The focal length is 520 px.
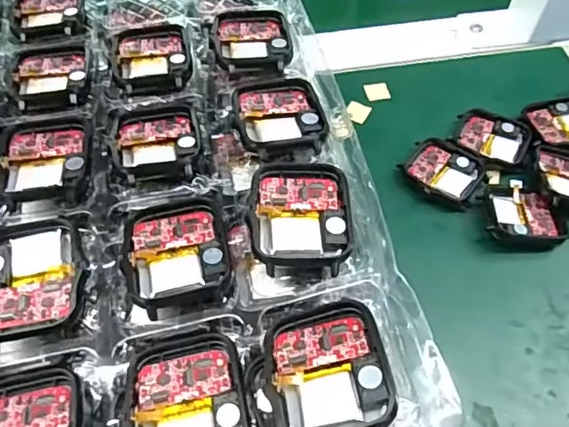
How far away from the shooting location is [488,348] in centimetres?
26.8

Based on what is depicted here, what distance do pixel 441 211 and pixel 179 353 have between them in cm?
19.2

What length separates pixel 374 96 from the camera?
36.0 cm

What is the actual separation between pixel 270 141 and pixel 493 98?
0.212m

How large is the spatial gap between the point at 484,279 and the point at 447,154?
3.19 inches

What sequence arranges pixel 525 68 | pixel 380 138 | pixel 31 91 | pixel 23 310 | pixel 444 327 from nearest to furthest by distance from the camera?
pixel 23 310, pixel 31 91, pixel 444 327, pixel 380 138, pixel 525 68

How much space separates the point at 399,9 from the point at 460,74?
0.128 meters

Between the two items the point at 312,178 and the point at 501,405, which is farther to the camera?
the point at 501,405

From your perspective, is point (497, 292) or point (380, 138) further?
point (380, 138)

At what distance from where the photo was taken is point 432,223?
1.010 ft

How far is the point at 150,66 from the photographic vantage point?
25.3 centimetres

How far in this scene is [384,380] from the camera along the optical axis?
156 mm

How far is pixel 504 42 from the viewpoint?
1.246ft

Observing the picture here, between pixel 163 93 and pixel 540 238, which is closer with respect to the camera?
pixel 163 93

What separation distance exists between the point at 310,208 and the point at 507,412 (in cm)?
14.6

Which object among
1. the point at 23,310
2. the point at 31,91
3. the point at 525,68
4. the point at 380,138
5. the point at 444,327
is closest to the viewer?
the point at 23,310

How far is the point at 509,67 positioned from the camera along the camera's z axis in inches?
14.74

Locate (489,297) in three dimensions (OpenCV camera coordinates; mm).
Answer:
(111, 45, 283)

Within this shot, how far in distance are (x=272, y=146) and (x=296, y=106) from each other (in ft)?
0.095

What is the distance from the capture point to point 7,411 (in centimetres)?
16.8

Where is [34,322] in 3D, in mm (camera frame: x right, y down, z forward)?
(-88, 38, 181)

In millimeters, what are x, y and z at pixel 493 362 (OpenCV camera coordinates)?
(105, 75, 264)

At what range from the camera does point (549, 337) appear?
26.8 cm
